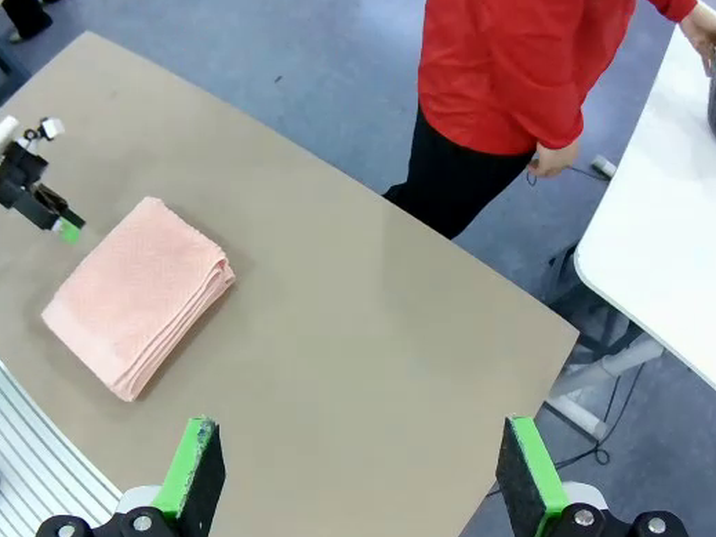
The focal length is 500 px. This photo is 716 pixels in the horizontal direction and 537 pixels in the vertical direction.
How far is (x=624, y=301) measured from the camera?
2.466ft

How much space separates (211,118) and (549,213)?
1423mm

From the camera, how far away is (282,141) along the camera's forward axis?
2.720 feet

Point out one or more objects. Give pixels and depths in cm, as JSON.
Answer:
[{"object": "towel", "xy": [141, 296], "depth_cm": 65.7}]

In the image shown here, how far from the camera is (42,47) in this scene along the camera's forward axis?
214.1 centimetres

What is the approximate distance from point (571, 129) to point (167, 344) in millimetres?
679

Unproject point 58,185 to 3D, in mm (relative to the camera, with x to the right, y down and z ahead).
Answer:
(-542, -159, 787)

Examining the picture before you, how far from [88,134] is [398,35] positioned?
5.631 ft

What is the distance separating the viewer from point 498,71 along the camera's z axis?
2.137ft

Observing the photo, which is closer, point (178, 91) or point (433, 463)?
point (433, 463)

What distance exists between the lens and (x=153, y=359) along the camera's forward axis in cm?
64.7

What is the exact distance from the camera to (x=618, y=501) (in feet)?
4.638

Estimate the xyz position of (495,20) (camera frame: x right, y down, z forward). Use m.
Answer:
(0.182, -0.329, 0.586)

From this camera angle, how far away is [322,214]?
0.777m

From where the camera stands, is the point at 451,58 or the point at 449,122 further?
the point at 449,122

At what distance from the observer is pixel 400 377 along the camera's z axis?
0.684m

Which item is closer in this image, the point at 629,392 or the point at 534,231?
the point at 629,392

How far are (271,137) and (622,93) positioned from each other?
2.057 metres
